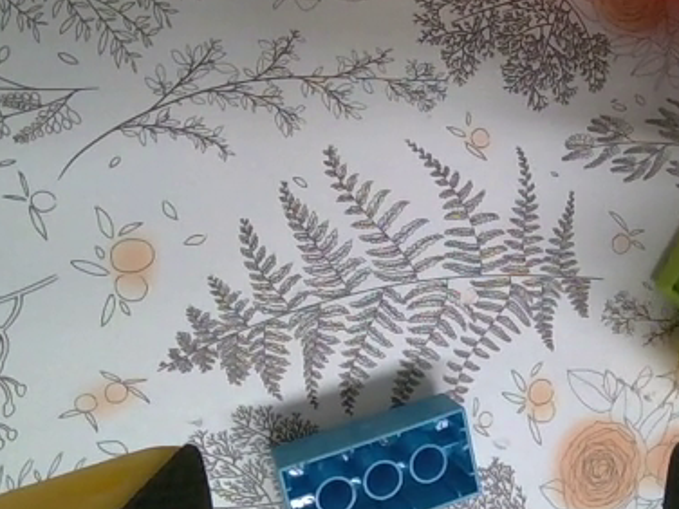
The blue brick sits 14.7 cm from the gripper's fingertips.
